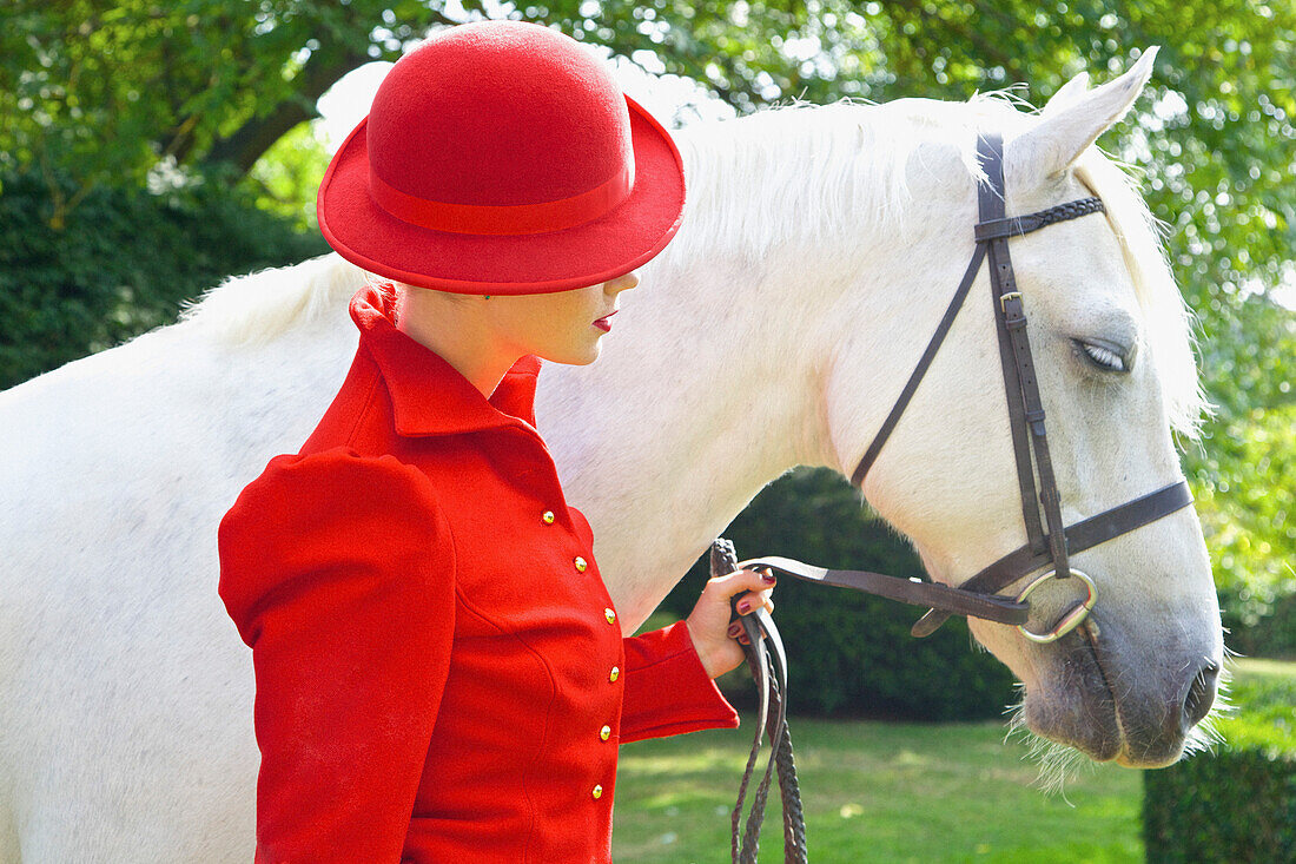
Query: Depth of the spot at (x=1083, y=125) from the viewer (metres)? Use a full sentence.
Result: The distance from the camera to the spot at (x=1083, y=125) is 1.529 metres.
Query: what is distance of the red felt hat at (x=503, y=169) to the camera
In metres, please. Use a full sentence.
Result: The distance between the lens and the red felt hat at (x=503, y=169) is 1.119 metres.
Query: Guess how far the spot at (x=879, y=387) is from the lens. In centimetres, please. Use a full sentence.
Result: Measured from the camera, the spot at (x=879, y=387) is 154.8 centimetres away.
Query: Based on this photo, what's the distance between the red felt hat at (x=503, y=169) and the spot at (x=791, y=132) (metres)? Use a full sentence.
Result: The real-world distance between the red felt hat at (x=503, y=169) and the spot at (x=791, y=132) is approximately 0.597 metres.
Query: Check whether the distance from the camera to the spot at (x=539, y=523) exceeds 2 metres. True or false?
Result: false
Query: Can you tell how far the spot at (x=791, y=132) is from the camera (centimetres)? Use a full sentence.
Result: The spot at (x=791, y=132) appears at a camera distance of 163.9 centimetres.
